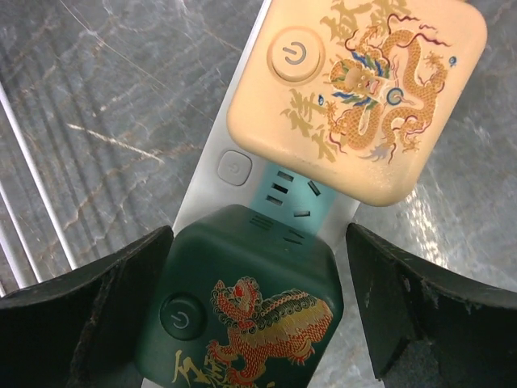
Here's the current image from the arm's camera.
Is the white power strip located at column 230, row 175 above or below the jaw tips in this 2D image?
above
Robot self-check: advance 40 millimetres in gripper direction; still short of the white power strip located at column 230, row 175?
no
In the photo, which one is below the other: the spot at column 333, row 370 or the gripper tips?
the spot at column 333, row 370
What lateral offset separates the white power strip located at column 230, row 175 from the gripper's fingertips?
left by 1.3 centimetres
